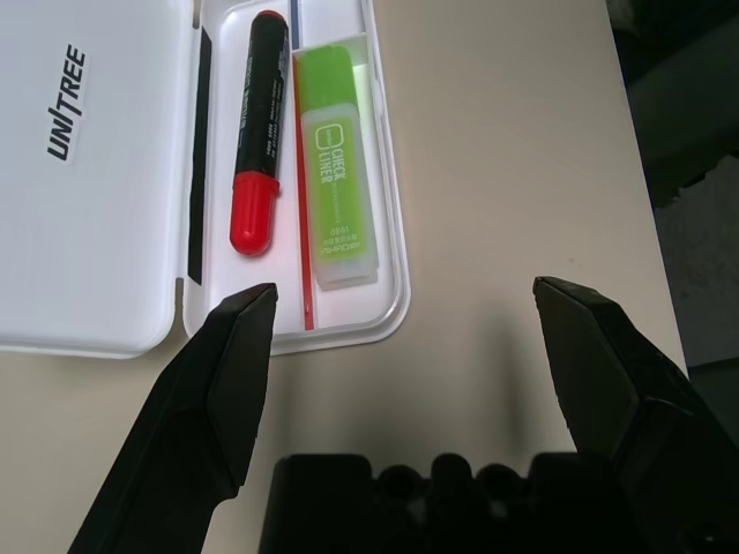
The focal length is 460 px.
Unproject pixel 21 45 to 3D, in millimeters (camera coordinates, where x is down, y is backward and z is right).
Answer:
(-87, -168, -130)

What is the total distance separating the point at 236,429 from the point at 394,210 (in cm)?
11.4

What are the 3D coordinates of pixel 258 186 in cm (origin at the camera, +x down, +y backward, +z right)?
(-3.9, -19.1, -4.7)

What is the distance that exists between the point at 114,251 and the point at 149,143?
54mm

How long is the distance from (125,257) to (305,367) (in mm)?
81

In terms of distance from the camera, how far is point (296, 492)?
0.061 m

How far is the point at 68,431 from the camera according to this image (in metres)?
0.179

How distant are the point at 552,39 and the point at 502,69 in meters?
0.026

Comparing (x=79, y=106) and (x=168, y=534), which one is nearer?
(x=168, y=534)

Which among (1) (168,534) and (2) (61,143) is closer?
(1) (168,534)

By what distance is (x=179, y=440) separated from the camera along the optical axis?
8.0cm

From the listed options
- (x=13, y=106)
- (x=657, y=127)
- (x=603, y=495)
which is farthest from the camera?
(x=657, y=127)

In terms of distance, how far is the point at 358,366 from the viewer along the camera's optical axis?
16.8 cm

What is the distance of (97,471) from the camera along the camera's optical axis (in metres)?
0.171

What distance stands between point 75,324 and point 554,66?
216mm

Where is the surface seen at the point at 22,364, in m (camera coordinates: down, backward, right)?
(0.036, -0.194, -0.150)

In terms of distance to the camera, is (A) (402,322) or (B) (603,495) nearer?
(B) (603,495)

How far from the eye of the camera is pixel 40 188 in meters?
0.159

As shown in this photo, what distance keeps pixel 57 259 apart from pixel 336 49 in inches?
5.79

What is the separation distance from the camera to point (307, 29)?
0.759ft

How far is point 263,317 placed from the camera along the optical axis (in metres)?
0.119

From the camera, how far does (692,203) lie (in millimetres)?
965

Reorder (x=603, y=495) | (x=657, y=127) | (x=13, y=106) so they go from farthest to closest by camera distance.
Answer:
(x=657, y=127)
(x=13, y=106)
(x=603, y=495)
